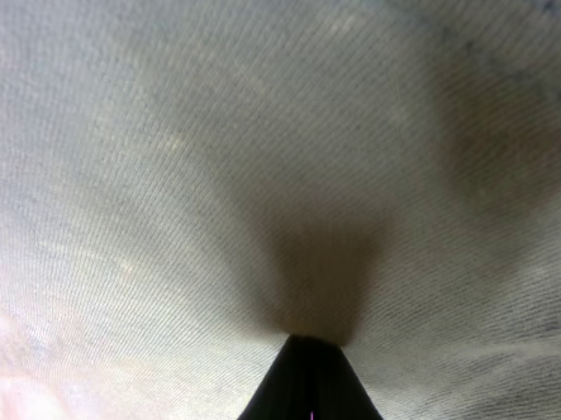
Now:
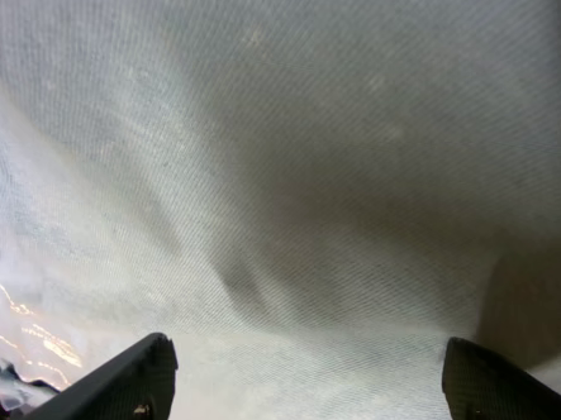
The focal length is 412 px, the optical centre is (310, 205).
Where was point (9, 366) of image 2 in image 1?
out of view
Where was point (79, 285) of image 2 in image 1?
out of view
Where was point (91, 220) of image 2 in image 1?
out of view
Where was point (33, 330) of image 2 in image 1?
out of view
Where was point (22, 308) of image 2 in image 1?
out of view
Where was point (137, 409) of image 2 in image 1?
on the gripper
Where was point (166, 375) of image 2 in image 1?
on the gripper
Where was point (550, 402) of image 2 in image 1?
on the gripper
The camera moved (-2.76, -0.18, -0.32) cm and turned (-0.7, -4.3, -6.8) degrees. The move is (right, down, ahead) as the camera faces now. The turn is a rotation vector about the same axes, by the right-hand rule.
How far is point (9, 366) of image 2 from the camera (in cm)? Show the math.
Same point in image 1: out of view, so can't triangulate
Depth ~ 32.7 cm
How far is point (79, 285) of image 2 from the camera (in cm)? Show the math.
Same point in image 1: out of view, so can't triangulate
Depth ~ 15.9 cm
